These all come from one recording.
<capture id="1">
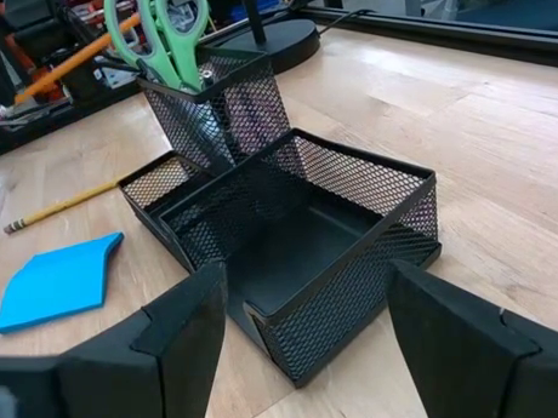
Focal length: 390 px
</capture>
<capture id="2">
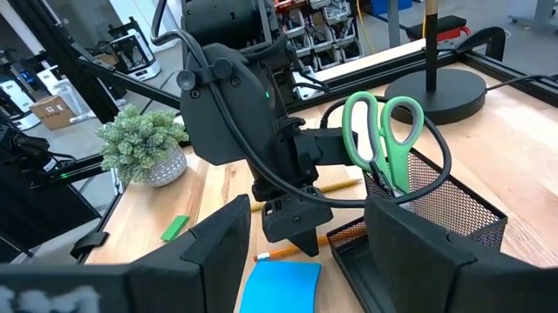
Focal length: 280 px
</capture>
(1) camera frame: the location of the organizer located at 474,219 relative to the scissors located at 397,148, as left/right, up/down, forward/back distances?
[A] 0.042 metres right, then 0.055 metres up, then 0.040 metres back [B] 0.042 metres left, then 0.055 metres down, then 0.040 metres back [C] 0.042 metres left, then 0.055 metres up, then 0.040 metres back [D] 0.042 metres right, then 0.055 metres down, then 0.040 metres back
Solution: [D]
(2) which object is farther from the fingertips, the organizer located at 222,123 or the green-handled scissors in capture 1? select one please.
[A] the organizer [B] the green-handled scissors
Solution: [B]
